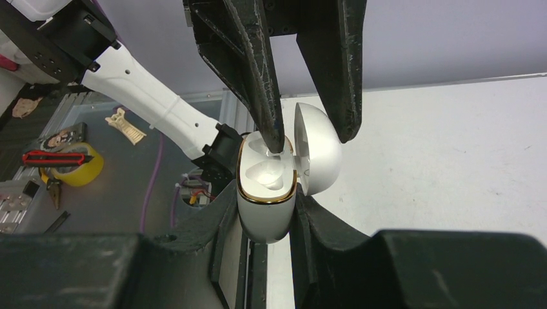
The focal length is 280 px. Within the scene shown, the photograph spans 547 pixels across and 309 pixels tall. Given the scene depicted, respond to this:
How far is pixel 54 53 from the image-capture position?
33.3 cm

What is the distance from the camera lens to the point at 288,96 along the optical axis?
29.17 inches

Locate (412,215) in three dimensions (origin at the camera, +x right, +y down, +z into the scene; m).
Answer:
(0.252, 0.110, 0.497)

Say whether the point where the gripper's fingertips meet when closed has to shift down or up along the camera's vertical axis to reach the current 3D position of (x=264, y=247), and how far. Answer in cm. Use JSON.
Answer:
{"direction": "down", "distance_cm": 14.9}

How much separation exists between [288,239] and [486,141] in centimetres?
44.9

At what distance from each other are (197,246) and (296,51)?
64.7 centimetres

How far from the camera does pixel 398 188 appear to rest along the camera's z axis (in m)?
0.531

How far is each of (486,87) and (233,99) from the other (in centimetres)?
60.6

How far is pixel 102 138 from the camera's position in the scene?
28.11 inches

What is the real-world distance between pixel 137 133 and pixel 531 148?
0.855 meters

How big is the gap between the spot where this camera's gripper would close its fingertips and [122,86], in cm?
32.8

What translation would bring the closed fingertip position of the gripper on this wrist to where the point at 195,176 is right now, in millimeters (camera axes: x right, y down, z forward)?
(-158, 29, 445)

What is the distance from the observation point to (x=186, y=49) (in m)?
0.656

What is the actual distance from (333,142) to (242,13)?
0.181 feet

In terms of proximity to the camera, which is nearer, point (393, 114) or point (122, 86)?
point (122, 86)

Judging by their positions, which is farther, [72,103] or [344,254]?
[72,103]

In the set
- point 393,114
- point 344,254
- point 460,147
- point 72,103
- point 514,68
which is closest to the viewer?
point 344,254

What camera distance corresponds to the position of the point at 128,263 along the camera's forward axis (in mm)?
33

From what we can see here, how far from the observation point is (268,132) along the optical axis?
0.107 m

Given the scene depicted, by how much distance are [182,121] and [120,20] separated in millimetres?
350

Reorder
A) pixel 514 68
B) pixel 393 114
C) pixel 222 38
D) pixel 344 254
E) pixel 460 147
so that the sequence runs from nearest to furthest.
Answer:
1. pixel 344 254
2. pixel 222 38
3. pixel 460 147
4. pixel 393 114
5. pixel 514 68

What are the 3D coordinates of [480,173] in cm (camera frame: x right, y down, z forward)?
(39.6, 3.7, 52.5)

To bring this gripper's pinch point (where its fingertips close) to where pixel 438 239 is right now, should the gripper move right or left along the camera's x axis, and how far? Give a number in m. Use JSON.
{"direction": "right", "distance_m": 0.023}

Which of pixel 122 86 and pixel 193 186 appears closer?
pixel 122 86

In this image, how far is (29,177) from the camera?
2.118ft

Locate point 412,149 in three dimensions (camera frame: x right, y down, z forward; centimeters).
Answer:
(29.2, -1.0, 57.7)

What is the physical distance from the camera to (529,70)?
2.269 ft
